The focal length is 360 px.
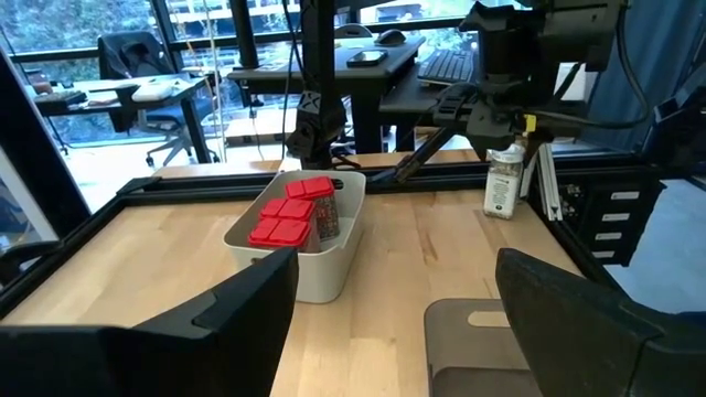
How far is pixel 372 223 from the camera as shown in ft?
1.836

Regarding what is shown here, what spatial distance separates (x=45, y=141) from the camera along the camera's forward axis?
1132mm

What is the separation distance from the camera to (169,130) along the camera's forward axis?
298.5cm

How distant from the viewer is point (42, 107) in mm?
1801

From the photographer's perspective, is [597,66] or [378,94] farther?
[378,94]

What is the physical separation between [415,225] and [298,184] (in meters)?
0.188

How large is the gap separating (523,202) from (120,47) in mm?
3256

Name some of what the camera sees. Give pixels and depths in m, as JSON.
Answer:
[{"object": "office chair", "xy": [139, 61], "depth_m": 2.910}]

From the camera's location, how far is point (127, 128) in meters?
2.897

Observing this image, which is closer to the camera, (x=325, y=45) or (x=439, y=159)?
(x=325, y=45)

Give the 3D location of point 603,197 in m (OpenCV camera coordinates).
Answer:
(0.431, -0.008, 0.617)

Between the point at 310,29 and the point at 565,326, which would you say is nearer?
the point at 565,326

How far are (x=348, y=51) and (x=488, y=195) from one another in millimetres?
798

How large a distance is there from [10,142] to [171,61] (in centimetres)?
255.2

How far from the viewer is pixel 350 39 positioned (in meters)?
1.351

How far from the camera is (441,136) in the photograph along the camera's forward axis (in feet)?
1.928

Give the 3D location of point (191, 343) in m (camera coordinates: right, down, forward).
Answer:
(-0.025, 0.022, 0.054)

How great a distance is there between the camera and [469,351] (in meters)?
0.326
